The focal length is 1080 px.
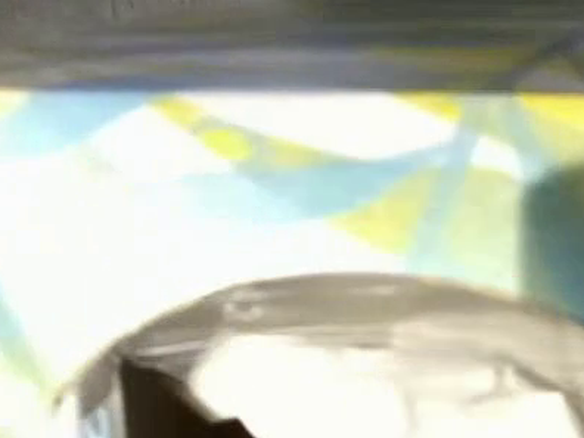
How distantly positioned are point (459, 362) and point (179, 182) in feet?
0.16

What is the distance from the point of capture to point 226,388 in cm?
17.5

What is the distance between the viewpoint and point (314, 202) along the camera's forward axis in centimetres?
15.8

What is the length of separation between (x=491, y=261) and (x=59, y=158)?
63 mm

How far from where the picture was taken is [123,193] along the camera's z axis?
16.5cm

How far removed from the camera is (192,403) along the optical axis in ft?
0.58

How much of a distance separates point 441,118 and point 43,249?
0.06 m

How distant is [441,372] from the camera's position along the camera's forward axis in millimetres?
164

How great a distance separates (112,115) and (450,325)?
0.06 m

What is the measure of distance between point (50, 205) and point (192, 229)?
0.81 inches

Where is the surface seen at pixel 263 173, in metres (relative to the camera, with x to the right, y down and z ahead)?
(-0.004, -0.006, 0.159)

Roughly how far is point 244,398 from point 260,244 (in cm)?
2.8

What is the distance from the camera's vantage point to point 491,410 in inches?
6.41

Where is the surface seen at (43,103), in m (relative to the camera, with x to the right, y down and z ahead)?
(-0.033, -0.015, 0.163)

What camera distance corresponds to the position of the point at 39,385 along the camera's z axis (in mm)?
177

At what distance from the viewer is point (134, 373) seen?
0.17 meters

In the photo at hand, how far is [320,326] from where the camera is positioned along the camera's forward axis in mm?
168

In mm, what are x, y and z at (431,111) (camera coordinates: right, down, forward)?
(19, -15, 150)
